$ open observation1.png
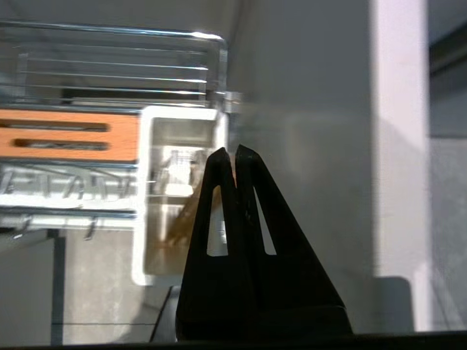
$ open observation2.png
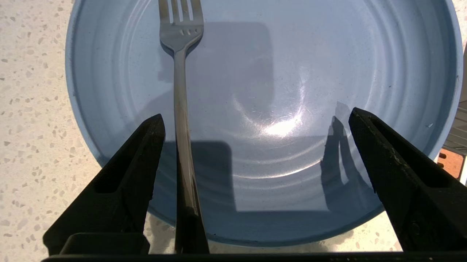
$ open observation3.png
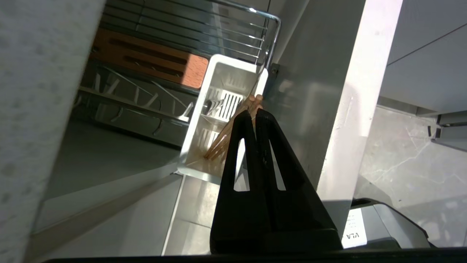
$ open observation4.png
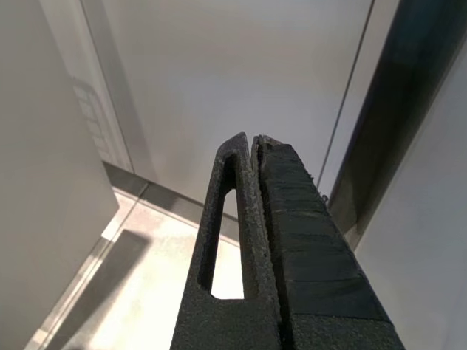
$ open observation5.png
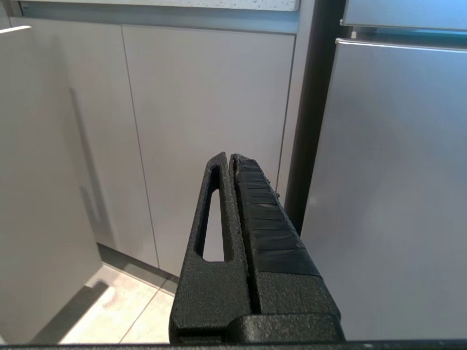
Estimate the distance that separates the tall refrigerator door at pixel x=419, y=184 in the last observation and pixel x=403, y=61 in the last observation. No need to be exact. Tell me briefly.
Close to 6 inches.
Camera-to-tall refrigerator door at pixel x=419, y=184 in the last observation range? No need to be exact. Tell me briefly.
Roughly 15 inches.
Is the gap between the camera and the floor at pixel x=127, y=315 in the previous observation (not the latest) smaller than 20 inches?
Nope.
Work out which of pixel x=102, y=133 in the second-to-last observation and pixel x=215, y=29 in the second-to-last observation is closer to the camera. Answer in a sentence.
Pixel x=215, y=29 in the second-to-last observation is closer.
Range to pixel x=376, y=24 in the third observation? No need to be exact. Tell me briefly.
4 inches.
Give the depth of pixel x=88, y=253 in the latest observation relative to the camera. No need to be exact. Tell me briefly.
31 inches from the camera.
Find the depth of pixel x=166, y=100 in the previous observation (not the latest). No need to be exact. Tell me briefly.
Approximately 23 inches.
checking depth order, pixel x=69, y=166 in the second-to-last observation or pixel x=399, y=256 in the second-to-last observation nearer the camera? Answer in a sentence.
Pixel x=399, y=256 in the second-to-last observation sits closer.
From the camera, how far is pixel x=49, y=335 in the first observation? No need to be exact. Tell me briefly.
Roughly 26 inches.
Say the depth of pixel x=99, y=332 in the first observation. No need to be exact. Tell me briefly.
Maybe 31 inches.
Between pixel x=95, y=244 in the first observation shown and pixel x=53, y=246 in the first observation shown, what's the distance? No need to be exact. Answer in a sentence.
They're about 4 inches apart.
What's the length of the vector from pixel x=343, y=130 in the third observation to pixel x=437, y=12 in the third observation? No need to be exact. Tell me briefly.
About 15 inches, straight-line.
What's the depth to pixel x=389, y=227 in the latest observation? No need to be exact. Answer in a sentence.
Its depth is about 17 inches.
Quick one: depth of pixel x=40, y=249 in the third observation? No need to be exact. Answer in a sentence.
Its depth is about 6 inches.
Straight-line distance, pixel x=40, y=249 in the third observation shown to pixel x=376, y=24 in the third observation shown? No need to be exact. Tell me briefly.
Just about 9 inches.
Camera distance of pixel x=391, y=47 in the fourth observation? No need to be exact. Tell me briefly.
Roughly 16 inches.
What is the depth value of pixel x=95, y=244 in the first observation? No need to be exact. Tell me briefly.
Roughly 29 inches from the viewpoint.
